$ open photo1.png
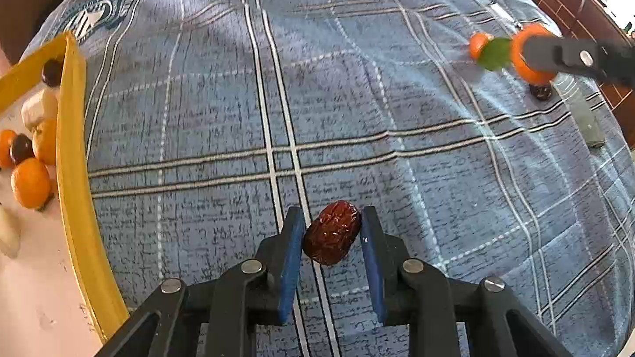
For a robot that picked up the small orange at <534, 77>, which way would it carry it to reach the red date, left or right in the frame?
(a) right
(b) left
b
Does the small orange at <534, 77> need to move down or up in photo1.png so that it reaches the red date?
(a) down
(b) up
a
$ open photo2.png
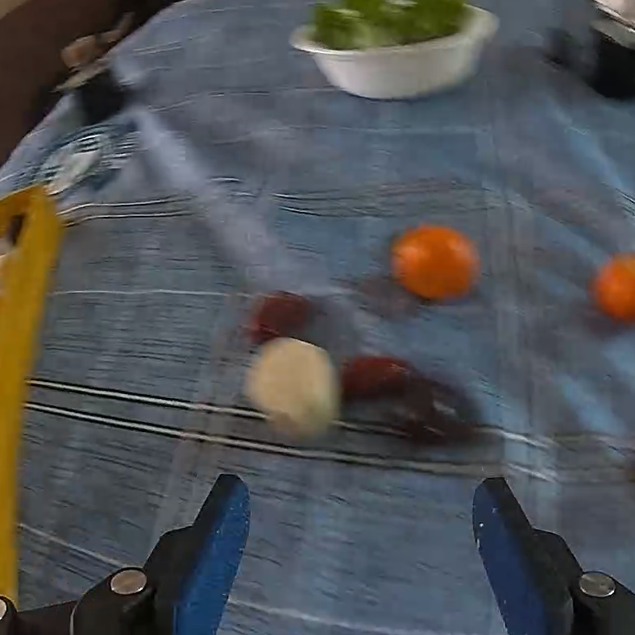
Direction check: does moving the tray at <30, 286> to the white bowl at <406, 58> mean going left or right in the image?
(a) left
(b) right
b
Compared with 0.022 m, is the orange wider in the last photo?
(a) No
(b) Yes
b
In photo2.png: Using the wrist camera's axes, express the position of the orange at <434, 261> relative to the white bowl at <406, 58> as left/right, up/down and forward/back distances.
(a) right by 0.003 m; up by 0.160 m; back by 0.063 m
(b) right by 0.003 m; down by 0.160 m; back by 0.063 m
b
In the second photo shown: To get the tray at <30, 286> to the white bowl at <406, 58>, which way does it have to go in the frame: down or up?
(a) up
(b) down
a
